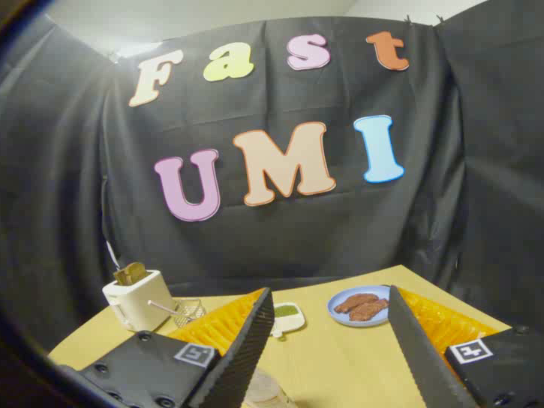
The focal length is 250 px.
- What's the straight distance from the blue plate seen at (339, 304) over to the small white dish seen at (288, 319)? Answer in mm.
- About 141 mm, straight-line.
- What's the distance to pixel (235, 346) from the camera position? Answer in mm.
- Approximately 89 mm.
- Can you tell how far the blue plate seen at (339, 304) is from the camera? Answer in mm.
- 579 mm or so.
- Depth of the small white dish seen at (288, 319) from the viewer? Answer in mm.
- 569 mm or so.
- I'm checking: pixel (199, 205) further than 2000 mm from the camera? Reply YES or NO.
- NO
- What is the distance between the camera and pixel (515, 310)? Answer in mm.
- Depth: 483 mm.
